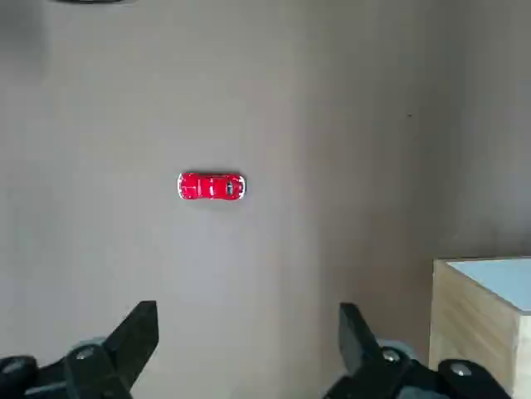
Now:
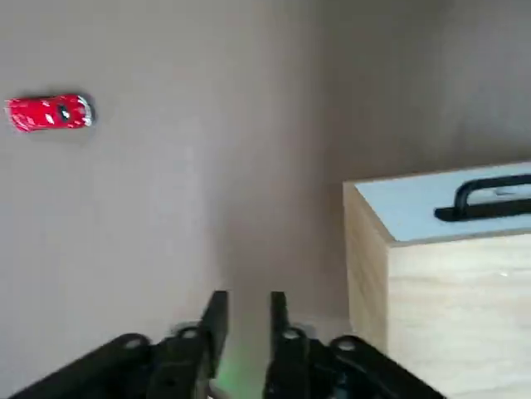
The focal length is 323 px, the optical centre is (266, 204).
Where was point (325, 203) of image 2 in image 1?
[418, 276]
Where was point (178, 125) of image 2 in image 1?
[312, 205]
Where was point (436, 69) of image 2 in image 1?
[509, 183]
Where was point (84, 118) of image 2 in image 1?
[240, 193]
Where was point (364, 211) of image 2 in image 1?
[475, 286]
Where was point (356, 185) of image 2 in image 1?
[449, 264]
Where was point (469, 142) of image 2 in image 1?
out of view
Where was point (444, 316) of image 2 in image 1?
out of view
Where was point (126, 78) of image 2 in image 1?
[279, 167]
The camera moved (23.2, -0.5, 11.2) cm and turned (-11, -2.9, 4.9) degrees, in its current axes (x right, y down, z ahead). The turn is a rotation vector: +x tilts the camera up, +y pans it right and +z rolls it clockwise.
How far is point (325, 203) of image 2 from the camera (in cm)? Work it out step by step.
Same point in image 1: (418, 276)
Lens distortion: small
With the camera's turn undone = (418, 276) rotated by (11, 2.9, -4.9) degrees = (438, 200)
Parallax in x = 438 - 325 = 113 px
Pixels from centre = 438 - 266 = 172 px
Depth = (focal length * move right - pixels from centre * move ahead) / parallax = (323 * 23.2 - 172 * 11.2) / 113 = (7493.6 - 1926.4) / 113 = 5567.2 / 113 = 49.3 cm
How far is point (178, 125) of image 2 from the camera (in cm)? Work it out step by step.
Same point in image 1: (312, 205)
Lens distortion: small
With the camera's turn undone = (312, 205) rotated by (11, 2.9, -4.9) degrees = (327, 137)
Parallax in x = 327 - 178 = 149 px
Pixels from centre = 327 - 266 = 61 px
Depth = (focal length * move right - pixels from centre * move ahead) / parallax = (323 * 23.2 - 61 * 11.2) / 149 = (7493.6 - 683.2) / 149 = 6810.4 / 149 = 45.7 cm
